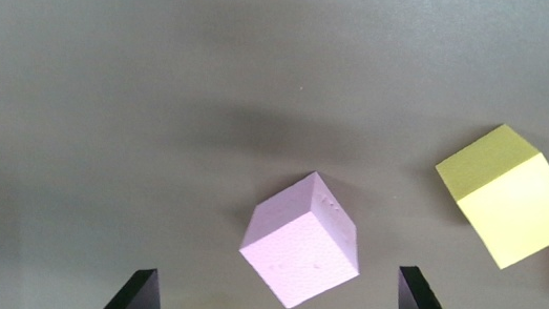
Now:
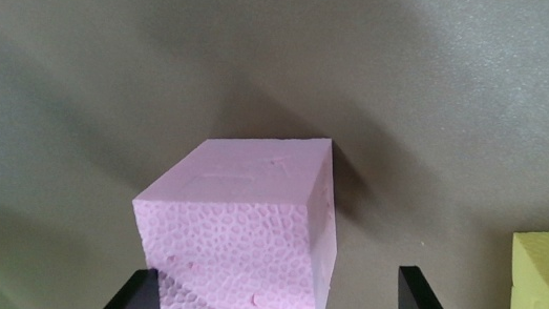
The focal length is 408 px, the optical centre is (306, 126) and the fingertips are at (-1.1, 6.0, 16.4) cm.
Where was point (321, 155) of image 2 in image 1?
[313, 184]
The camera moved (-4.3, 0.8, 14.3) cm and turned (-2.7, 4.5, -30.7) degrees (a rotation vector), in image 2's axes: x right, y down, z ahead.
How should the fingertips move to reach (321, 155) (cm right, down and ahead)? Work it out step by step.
In image 1: (313, 184)
Lens distortion: small
Corrected for the turn = (313, 184) rotated by (2.7, -4.5, 30.7) degrees = (257, 153)
Shift in x = 257 - 321 = -64 px
Pixels from centre = 257 - 306 = -49 px
Depth = (focal length * move right - pixels from centre * move ahead) / shift = (408 * (-4.3) - (-49) * 14.3) / (-64) = (-1754.4 - (-700.7)) / (-64) = -1053.7 / (-64) = 16.5 cm
Right of the camera = (x - centre x) * depth / focal length = (321 - 306) * 16.5 / 408 = 0.6 cm
Down from the camera = (y - centre y) * depth / focal length = (155 - 126) * 16.5 / 408 = 1.2 cm
Offset = (right, down, depth) - fingertips = (0.6, 1.2, 16.5) - (-1.1, 6.0, 16.4) = (1.7, -4.8, 0.1) cm
Between the fingers? no
